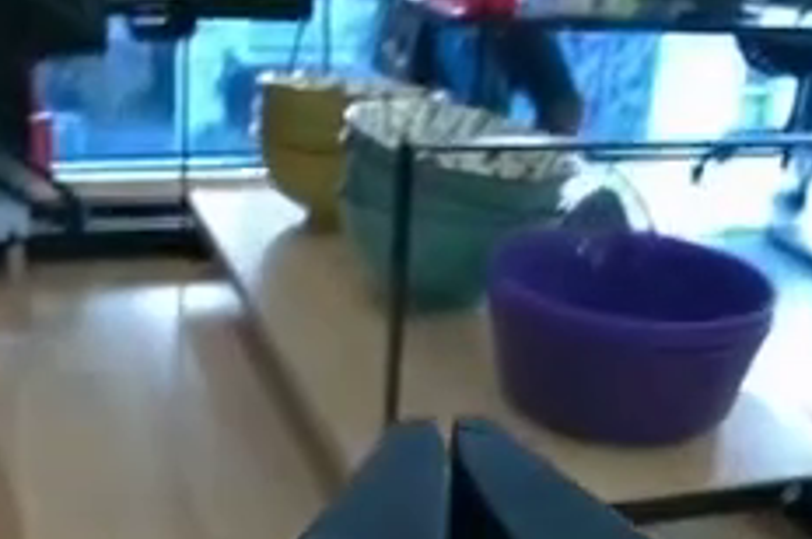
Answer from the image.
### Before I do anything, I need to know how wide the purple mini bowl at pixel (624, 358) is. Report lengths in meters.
0.100 m or so.

